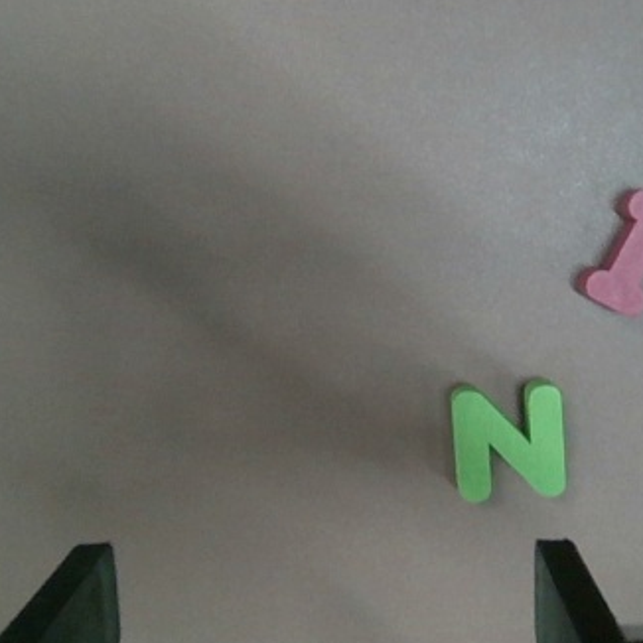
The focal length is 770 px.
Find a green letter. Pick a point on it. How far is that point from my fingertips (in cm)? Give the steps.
Where the fingertips would meet: pixel (326, 559), depth: about 16.4 cm
Green letter: pixel (484, 430), depth: about 20.4 cm
Ahead = object depth - fingertip depth = 20.4 - 16.4 = 4.0 cm
Right of the fingertips: about 3.9 cm
Down from the fingertips: about -2.0 cm
Straight-line distance = sqrt(ahead^2 + right^2 + down^2) = sqrt(4.0^2 + 3.9^2 + (-2.0)^2) = 5.9 cm
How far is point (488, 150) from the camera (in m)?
0.202
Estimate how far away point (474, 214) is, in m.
0.204
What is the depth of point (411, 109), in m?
0.202
